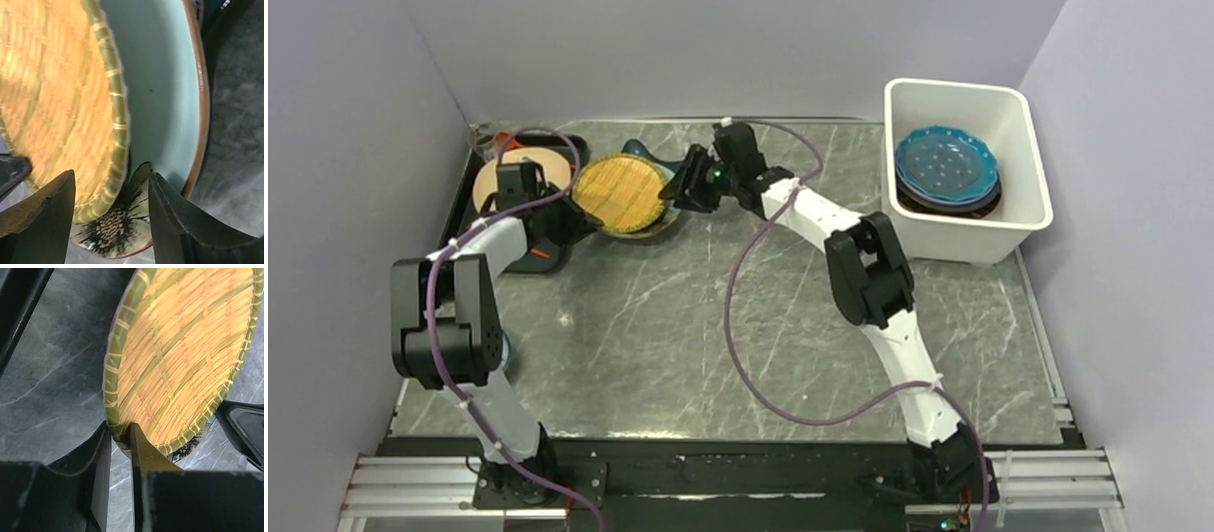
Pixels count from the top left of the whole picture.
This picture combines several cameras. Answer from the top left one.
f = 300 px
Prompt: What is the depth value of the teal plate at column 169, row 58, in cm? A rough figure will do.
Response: 13 cm or so.

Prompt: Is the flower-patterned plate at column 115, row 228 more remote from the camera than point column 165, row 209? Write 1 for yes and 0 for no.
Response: 1

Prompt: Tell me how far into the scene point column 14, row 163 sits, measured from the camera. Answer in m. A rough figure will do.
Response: About 0.25 m.

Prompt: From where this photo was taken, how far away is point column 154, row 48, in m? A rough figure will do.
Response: About 0.13 m from the camera.

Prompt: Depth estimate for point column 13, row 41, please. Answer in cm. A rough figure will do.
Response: Around 22 cm.

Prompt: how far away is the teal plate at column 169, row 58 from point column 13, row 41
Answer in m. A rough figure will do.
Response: They're about 0.15 m apart.

